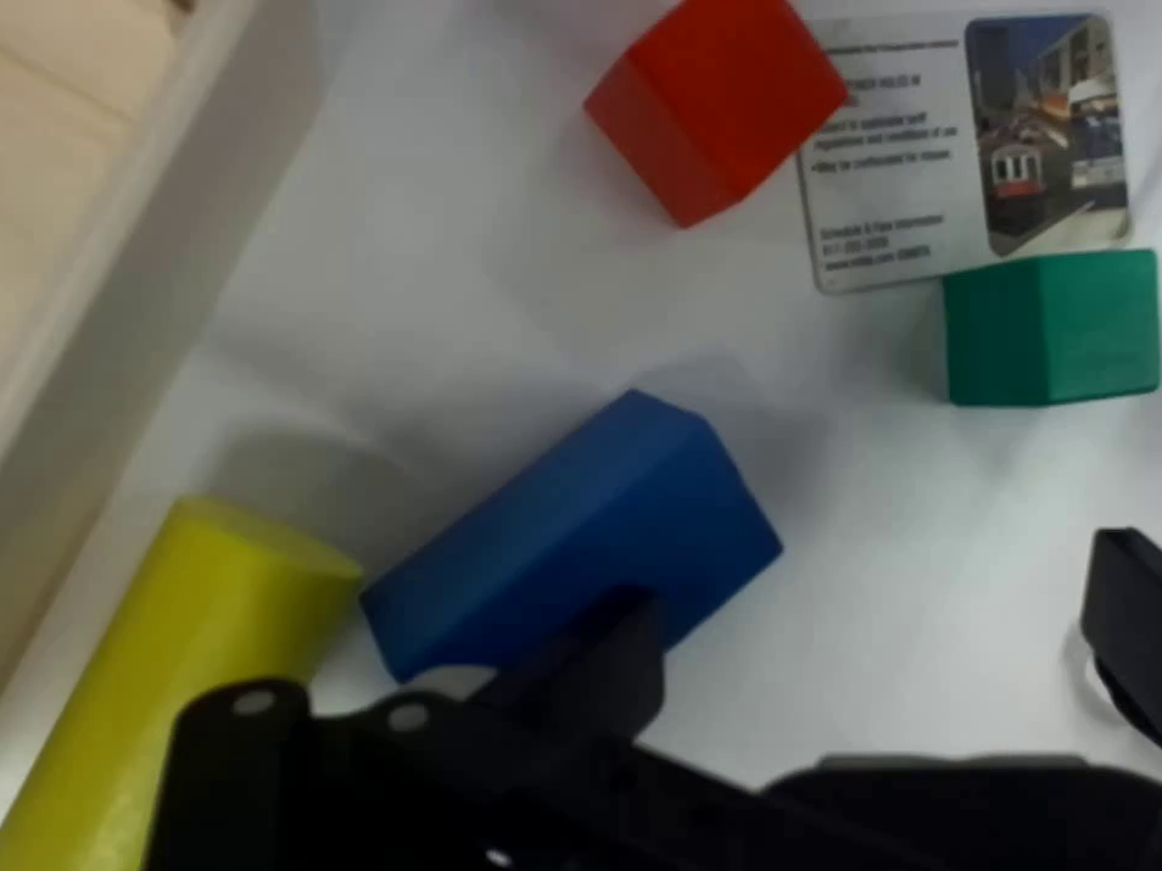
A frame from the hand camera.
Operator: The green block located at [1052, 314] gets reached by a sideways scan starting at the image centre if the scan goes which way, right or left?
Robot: right
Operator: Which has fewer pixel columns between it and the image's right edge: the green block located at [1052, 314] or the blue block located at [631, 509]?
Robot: the green block
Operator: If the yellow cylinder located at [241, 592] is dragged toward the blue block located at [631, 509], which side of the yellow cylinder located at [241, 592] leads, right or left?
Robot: right
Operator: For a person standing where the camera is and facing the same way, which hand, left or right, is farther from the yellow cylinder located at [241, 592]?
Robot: right
